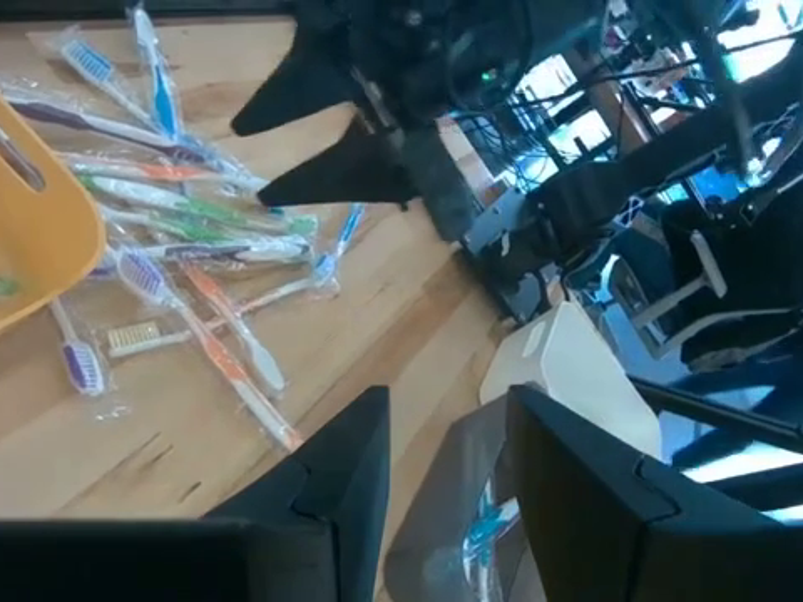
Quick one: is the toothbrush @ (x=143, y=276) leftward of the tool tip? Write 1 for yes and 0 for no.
1

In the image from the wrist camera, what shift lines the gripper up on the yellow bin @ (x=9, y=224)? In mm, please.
left 212 and up 2

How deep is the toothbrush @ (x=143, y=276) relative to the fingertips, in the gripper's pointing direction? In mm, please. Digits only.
199

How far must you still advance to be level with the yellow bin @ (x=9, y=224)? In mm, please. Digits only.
171

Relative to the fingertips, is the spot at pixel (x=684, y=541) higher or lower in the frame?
lower

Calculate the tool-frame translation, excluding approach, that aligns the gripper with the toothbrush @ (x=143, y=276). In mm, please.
left 163 and down 34

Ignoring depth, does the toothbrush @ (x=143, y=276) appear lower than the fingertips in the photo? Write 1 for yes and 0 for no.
0

